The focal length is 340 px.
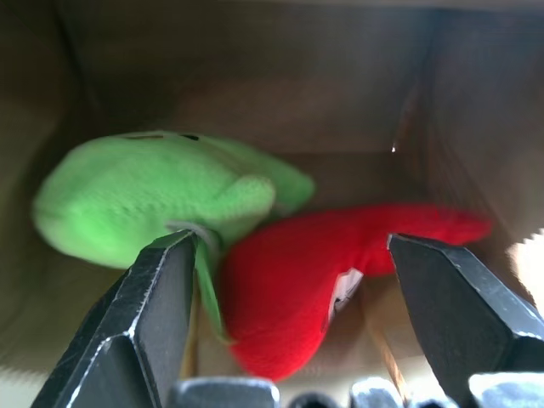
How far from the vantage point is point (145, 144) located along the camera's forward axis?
0.430 feet

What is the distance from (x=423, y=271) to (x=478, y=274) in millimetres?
16

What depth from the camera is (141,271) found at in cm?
7.2

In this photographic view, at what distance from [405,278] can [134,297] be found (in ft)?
0.240

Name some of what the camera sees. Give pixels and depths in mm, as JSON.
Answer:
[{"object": "green toy", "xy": [162, 191], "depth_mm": 120}]

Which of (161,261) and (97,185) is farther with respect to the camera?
(97,185)

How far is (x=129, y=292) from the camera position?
2.61 inches

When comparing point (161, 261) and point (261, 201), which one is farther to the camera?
point (261, 201)

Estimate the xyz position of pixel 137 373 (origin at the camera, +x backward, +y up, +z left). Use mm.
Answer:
(-61, -31, 24)

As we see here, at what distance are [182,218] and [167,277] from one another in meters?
0.046

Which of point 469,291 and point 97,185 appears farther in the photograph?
point 97,185

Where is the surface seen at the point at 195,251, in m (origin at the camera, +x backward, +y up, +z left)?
(-0.098, -0.014, 0.021)

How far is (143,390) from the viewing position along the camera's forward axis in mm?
62

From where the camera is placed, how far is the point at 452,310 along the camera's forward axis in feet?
0.240

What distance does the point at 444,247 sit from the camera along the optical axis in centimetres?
8.0

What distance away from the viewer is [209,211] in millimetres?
121

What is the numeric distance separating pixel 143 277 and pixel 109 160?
0.073m

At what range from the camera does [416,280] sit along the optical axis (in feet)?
0.295
